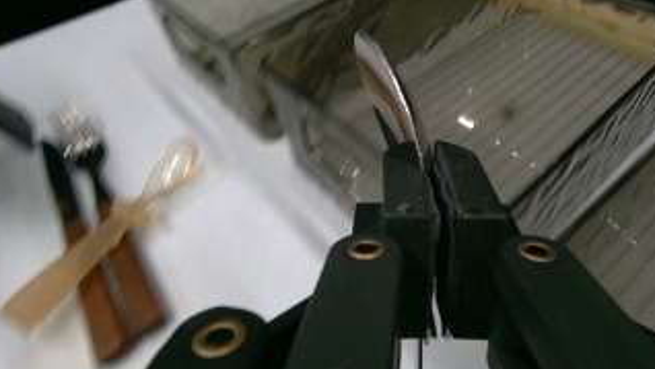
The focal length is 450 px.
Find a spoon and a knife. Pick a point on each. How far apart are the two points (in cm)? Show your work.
Spoon: pixel (54, 283), depth: about 21.9 cm
Knife: pixel (110, 334), depth: about 20.9 cm
Difference in the image plane: about 4.0 cm
Depth difference = 21.9 - 20.9 = 1.0 cm
Distance = sqrt(difference in the image plane^2 + depth difference^2) = sqrt(4.0^2 + 1.0^2) = 4.1 cm
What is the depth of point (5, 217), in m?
0.28
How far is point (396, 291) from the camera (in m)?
0.06
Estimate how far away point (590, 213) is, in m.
0.15
